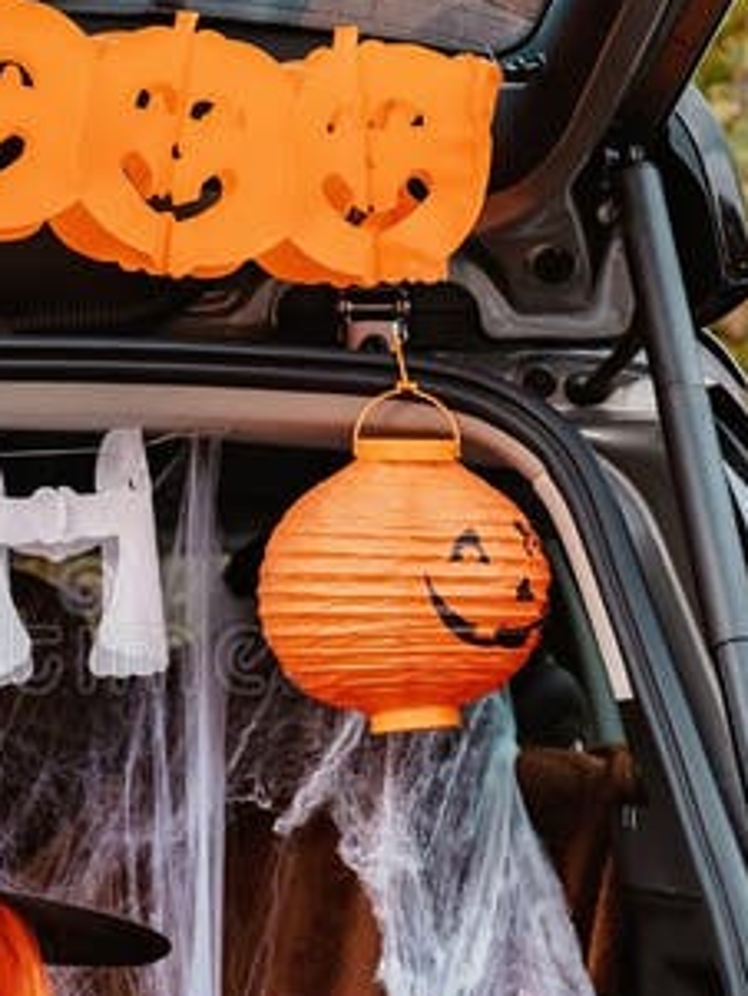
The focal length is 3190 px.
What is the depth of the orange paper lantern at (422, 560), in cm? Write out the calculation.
Edge pixels: (460, 435), (278, 669)
Actual size ≈ 29.7 cm
Size in the image = sqrt((460 - 278)^2 + (669 - 435)^2) = 296 px
Depth = focal length * actual size / size in the image = 3190 * 29.7 / 296 = 320.1 cm
